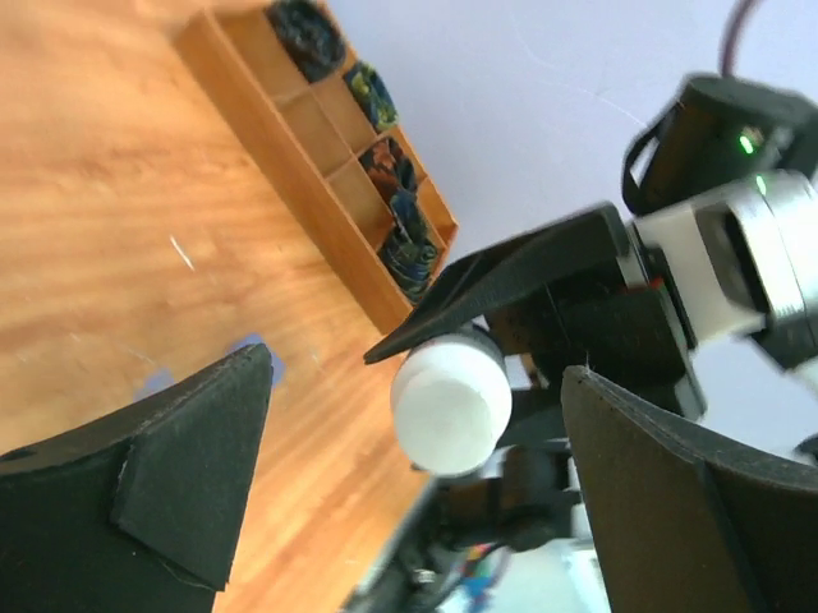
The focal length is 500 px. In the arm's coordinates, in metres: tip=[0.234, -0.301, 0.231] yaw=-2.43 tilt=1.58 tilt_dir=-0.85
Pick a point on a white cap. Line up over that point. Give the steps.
White cap: pixel (450, 388)
Spot straight below the gripper: (53, 509)
Offset right in the picture: about 0.030 m
Offset up in the picture: about 0.012 m
Picture right, in the arm's axes = (cos(yaw), sin(yaw)) = (cos(-2.43), sin(-2.43)) = (-0.757, -0.653)
Picture up, in the arm's axes = (-sin(yaw), cos(yaw)) = (0.653, -0.757)
Move = offset right * picture right + offset up * picture up = 0.030 * (-0.757, -0.653) + 0.012 * (0.653, -0.757) = (-0.015, -0.029) m
New position = tip + move = (0.234, -0.301) + (-0.015, -0.029) = (0.219, -0.330) m
Length of the move = sqrt((-0.015)^2 + (-0.029)^2) = 0.033 m
Already lined up (within 0.02 m)? 0.033 >= 0.02, so no
